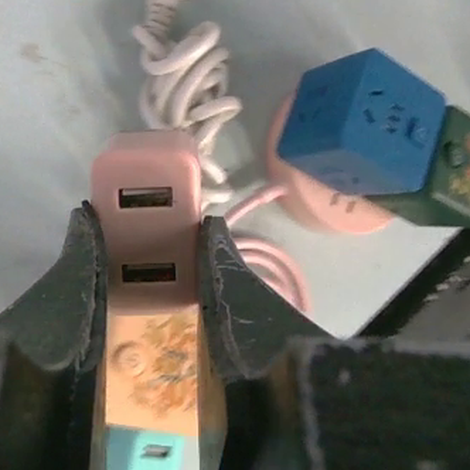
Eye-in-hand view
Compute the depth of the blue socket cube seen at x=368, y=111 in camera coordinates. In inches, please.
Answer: 12.2 in
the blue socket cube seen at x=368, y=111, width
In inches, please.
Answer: 3.2 in
